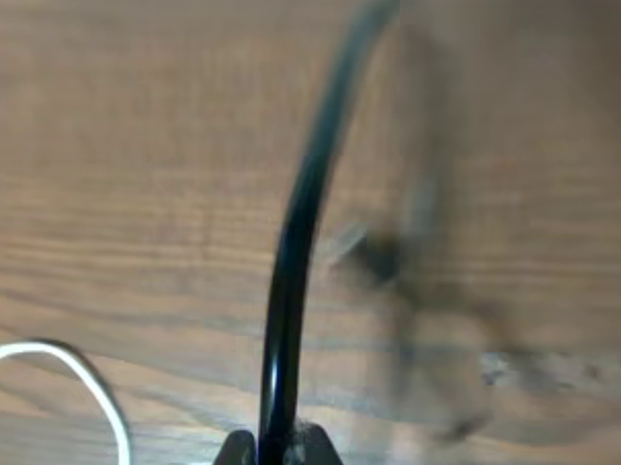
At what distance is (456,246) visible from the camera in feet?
0.964

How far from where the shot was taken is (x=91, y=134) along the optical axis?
333mm

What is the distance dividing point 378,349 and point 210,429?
0.087 m

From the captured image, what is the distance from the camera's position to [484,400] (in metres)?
0.285

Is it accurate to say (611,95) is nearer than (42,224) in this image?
Yes

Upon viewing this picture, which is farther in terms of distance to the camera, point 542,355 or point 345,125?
point 345,125

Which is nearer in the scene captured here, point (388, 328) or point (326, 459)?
point (326, 459)

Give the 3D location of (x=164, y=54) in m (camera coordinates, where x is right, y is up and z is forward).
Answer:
(-0.073, 0.088, 0.330)

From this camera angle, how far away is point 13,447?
0.323 meters

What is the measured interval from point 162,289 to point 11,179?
0.343 ft

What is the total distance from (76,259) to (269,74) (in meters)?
0.132

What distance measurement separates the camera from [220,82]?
1.059ft

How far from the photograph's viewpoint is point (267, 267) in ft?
1.011

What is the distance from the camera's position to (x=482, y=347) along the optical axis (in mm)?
287

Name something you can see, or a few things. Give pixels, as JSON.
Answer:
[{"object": "black cable", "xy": [300, 263]}]

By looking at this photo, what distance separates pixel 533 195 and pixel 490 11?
8.4 centimetres

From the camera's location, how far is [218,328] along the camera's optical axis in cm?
31.0

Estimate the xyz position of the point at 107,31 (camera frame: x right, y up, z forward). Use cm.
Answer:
(-10.4, 10.3, 33.7)
